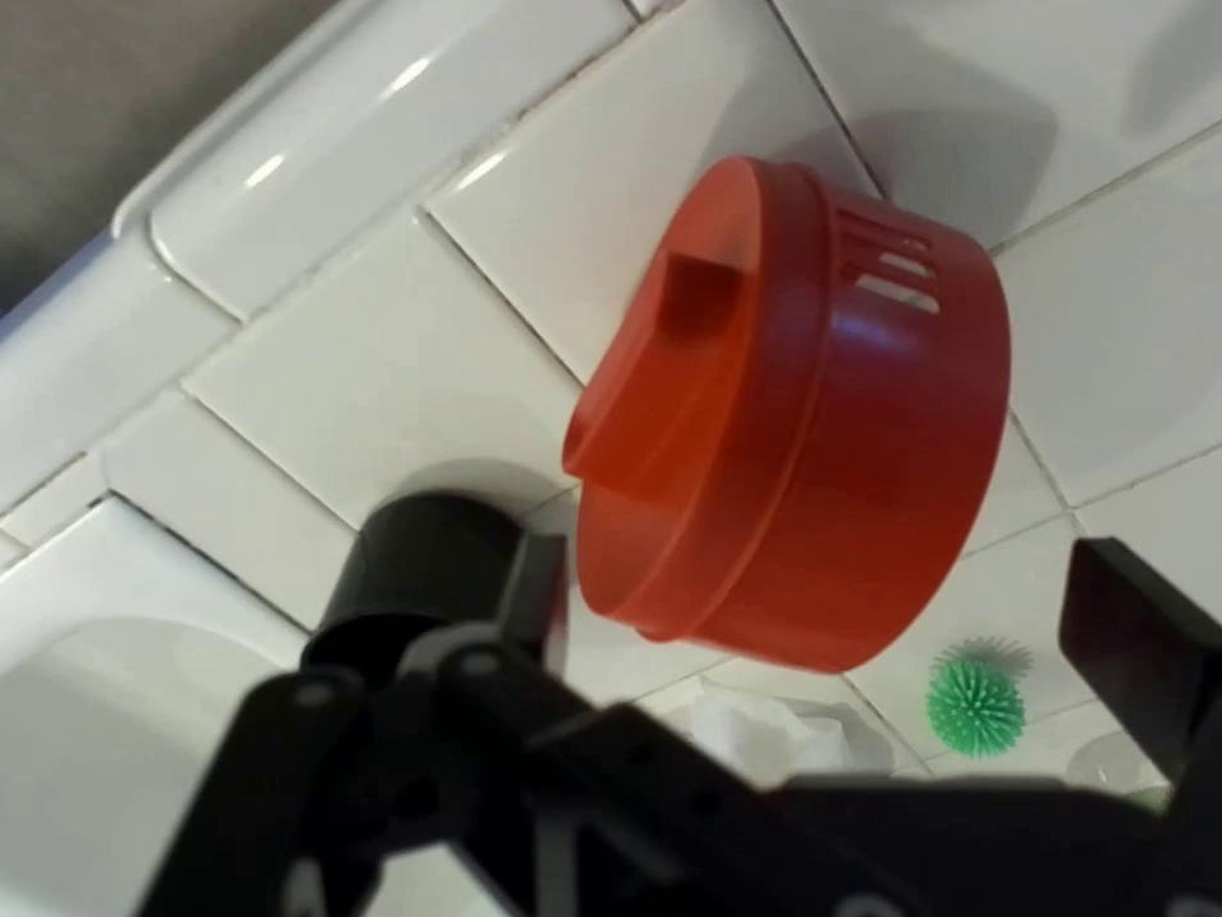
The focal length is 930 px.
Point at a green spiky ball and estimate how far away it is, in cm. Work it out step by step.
Pixel: (976, 706)
Endpoints: (975, 659), (975, 757)
Apparent span = 757 − 659 = 98 px
Actual span ≈ 3.9 cm
Depth = focal length × actual span ÷ apparent span = 930 × 3.9 ÷ 98 = 37.0 cm
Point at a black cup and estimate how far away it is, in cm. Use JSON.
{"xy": [425, 561], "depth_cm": 31.6}
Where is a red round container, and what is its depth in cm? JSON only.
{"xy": [847, 432], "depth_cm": 18.3}
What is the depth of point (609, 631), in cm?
39.0
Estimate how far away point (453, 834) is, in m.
0.115
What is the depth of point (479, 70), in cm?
25.1
